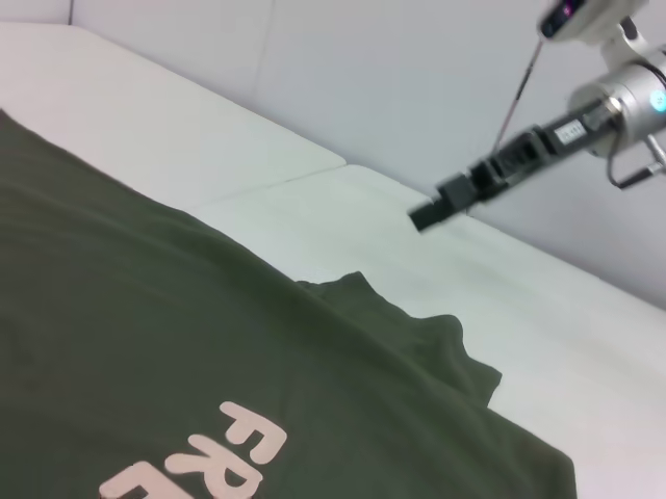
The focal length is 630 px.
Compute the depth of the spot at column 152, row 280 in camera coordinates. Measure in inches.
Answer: about 19.2in
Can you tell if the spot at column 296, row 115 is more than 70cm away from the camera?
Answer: yes
